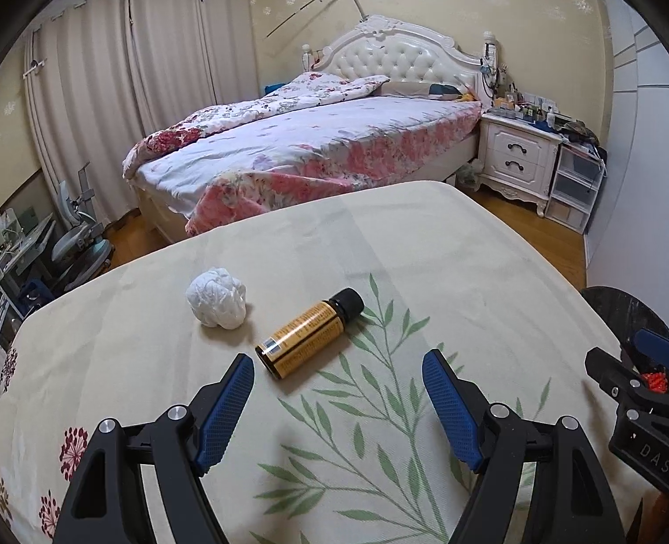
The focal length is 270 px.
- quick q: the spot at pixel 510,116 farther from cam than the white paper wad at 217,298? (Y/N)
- Y
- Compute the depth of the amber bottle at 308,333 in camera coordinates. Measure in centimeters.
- 14.9 cm
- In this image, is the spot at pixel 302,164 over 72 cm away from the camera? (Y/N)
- N
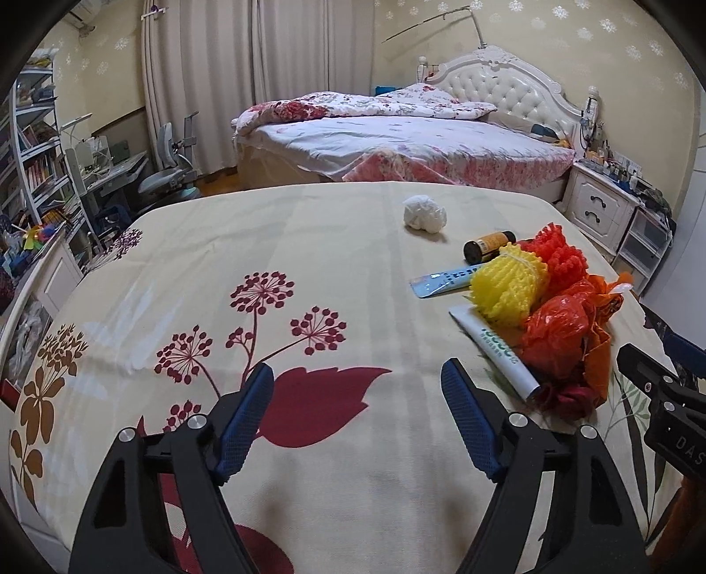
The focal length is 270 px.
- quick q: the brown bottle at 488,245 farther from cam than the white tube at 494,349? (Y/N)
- Y
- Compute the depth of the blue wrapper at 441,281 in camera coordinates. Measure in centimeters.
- 22.3 cm
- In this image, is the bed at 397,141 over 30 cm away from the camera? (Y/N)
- Y
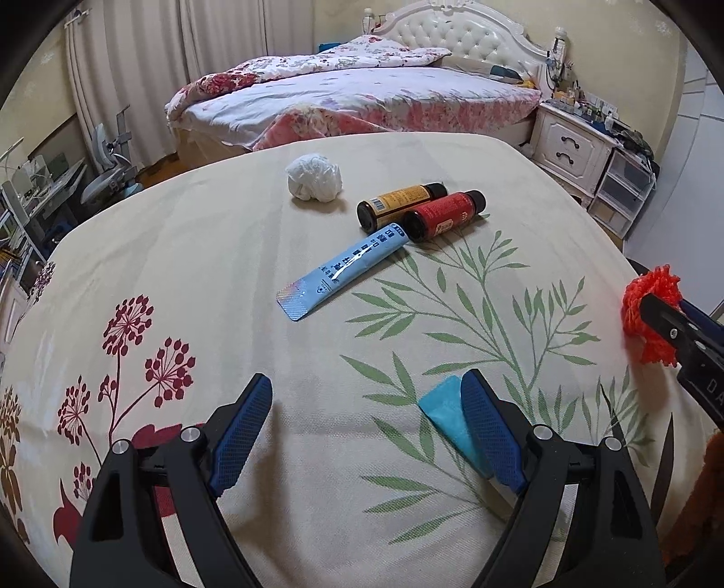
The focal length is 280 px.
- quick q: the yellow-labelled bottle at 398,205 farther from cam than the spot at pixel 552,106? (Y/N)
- N
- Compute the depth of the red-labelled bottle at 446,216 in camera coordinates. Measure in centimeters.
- 17.5 cm
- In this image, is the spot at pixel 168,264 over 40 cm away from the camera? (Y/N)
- N
